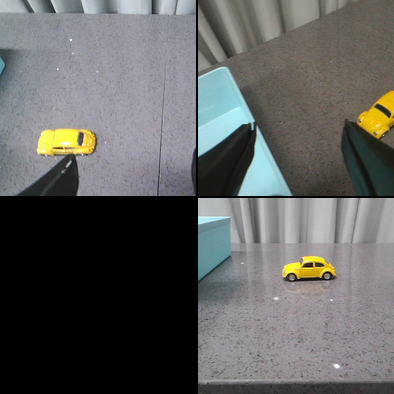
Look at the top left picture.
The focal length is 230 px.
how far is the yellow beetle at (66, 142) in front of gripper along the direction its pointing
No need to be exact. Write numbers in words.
Two hundred fifty-six millimetres
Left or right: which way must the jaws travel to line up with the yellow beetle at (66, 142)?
Left
